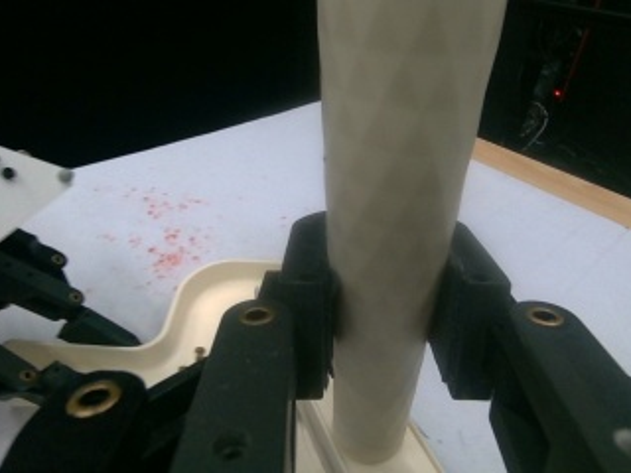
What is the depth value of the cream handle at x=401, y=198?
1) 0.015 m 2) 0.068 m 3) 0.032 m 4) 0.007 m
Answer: 2) 0.068 m
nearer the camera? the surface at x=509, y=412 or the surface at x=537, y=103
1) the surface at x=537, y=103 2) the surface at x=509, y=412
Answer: 2) the surface at x=509, y=412
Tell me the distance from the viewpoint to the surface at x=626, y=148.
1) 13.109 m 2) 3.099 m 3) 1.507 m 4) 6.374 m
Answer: 3) 1.507 m
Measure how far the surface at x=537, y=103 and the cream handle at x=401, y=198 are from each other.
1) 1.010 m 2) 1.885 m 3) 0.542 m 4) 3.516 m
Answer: 2) 1.885 m
